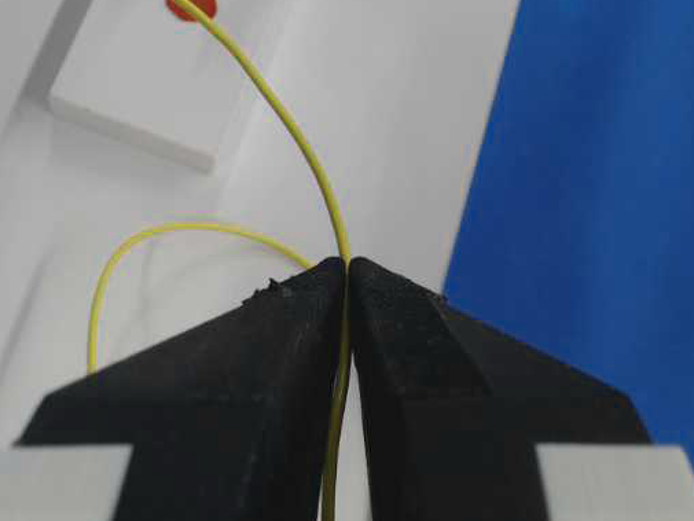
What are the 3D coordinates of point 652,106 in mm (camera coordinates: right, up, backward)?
(121, 61, -347)

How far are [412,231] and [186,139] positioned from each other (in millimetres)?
85

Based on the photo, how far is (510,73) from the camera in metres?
0.334

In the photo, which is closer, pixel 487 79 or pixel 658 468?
pixel 658 468

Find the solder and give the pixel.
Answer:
(315,167)

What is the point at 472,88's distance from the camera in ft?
1.070

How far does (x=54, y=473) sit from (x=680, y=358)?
295 millimetres

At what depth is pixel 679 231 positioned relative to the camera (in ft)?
1.102

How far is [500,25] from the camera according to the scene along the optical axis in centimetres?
33.6

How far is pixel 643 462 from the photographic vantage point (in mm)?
69

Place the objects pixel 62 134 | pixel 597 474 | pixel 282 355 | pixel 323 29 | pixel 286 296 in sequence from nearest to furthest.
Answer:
1. pixel 597 474
2. pixel 282 355
3. pixel 286 296
4. pixel 62 134
5. pixel 323 29

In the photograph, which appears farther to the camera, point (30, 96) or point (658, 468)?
point (30, 96)

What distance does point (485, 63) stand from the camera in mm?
330

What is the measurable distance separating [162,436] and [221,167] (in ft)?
0.746

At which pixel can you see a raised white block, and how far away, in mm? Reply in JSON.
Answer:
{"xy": [153, 69], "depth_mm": 275}

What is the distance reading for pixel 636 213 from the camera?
1.092 feet

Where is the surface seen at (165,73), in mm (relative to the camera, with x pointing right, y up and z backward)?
(-57, 59, -275)

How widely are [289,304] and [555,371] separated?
42 millimetres

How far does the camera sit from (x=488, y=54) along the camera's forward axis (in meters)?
0.331
